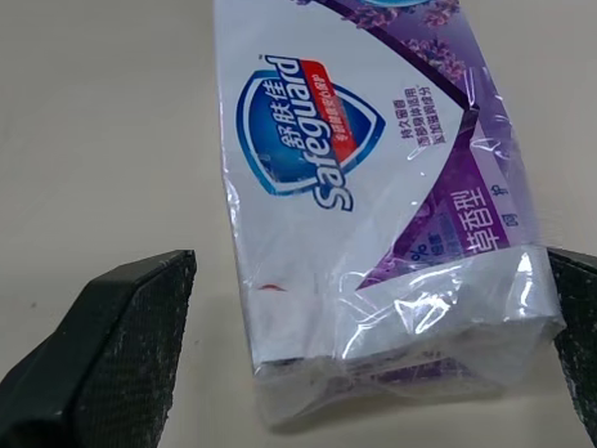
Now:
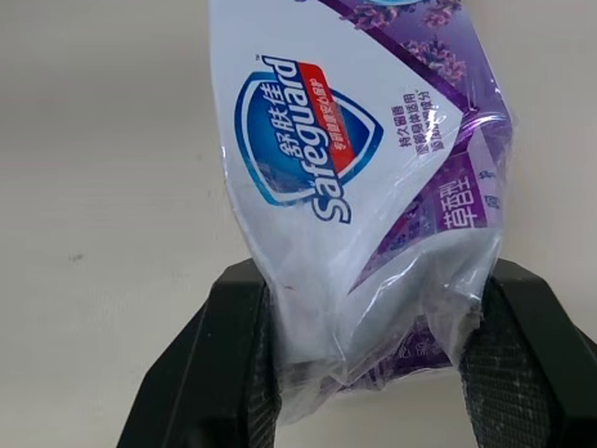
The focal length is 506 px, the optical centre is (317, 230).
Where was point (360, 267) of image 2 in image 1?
moved
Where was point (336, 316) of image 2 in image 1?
moved
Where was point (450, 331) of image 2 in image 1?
moved
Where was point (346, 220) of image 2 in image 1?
moved
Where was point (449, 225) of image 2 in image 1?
moved
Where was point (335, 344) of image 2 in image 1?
moved
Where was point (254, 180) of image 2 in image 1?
moved
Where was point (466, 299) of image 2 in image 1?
moved
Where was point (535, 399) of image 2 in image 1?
on the gripper
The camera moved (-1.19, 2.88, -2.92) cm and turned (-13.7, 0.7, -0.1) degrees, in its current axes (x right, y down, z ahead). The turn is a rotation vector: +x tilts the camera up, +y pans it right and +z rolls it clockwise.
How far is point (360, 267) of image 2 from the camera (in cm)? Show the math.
Match in image 1: it moved, so can't triangulate
Depth ≈ 8.0 cm
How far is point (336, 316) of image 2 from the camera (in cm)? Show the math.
Match in image 1: it moved, so can't triangulate
Depth ≈ 7.7 cm
